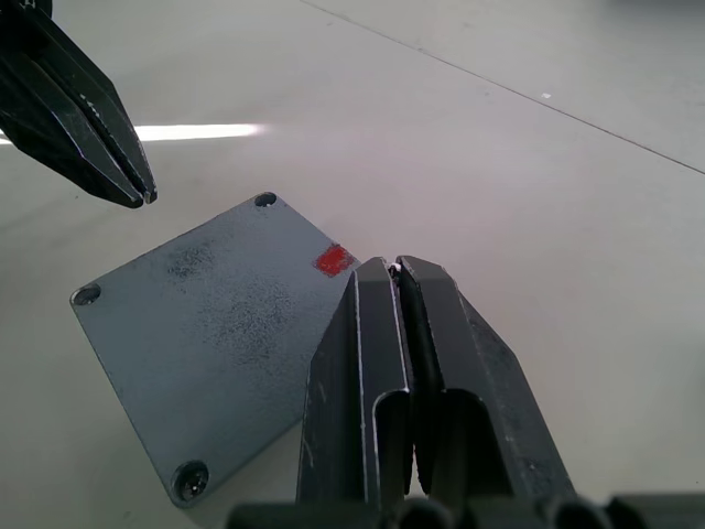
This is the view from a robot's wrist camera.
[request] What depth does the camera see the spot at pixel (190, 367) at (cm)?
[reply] Depth: 11 centimetres.
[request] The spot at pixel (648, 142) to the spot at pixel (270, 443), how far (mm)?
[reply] ~247 millimetres
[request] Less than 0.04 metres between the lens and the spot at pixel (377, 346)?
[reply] no
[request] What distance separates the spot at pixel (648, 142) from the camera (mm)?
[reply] Roughly 233 millimetres.
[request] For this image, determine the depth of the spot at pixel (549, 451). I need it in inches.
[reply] That's 2 inches.
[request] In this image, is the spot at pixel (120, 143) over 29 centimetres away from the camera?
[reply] no
